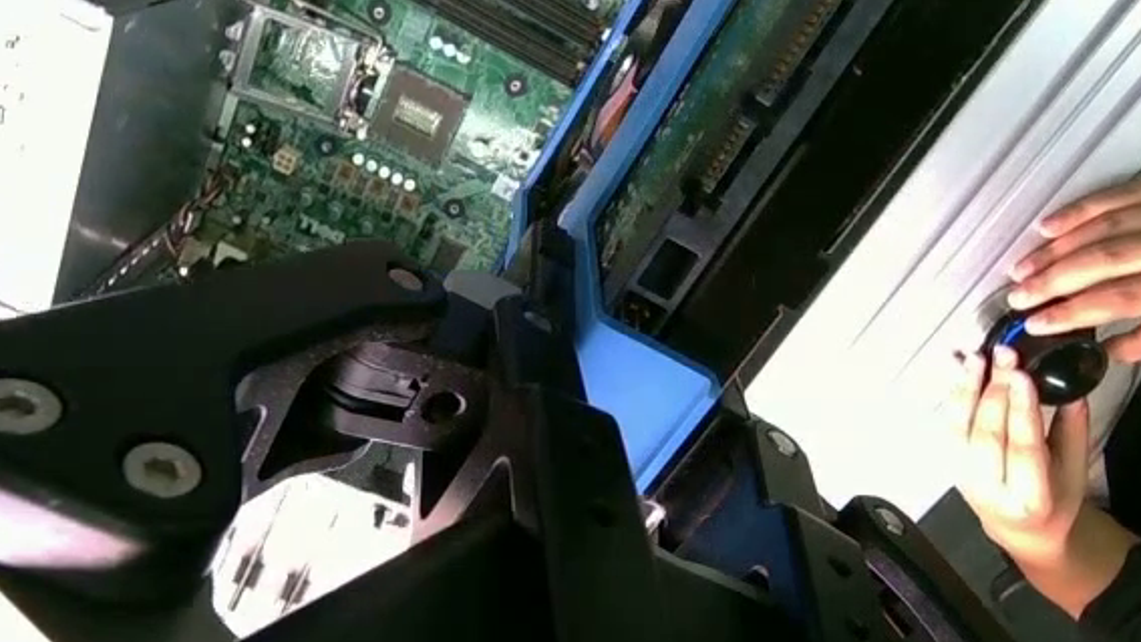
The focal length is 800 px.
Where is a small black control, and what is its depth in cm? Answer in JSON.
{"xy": [1061, 369], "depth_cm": 44.9}
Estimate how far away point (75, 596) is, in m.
0.065
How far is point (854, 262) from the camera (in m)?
0.476
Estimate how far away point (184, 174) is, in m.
0.404
